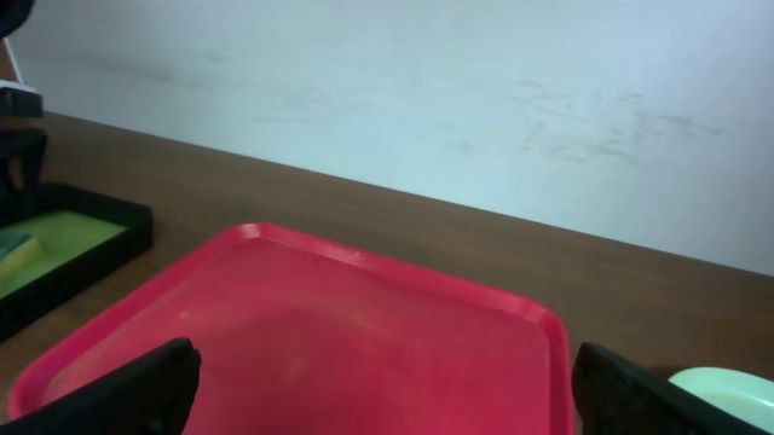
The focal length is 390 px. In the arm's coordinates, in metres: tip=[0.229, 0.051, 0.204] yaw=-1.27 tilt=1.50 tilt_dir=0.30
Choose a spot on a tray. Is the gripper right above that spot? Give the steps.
Tray: pixel (356, 343)
Going straight down, the gripper lands: below the image
Gap right in the image ≈ -0.009 m
Gap up in the image ≈ 0.202 m
Image right, in the arm's axes = (cos(yaw), sin(yaw)) = (cos(-1.27), sin(-1.27)) = (0.296, -0.955)
Image up, in the arm's axes = (-sin(yaw), cos(yaw)) = (0.955, 0.296)
Move = gap right · image right + gap up · image up = -0.009 · (0.296, -0.955) + 0.202 · (0.955, 0.296) = (0.190, 0.068) m
New position = tip + move = (0.229, 0.051) + (0.190, 0.068) = (0.419, 0.119) m
Length of the move = √(0.190² + 0.068²) = 0.202 m
Lined up (within 0.02 m)? 0.202 ≥ 0.02, so no
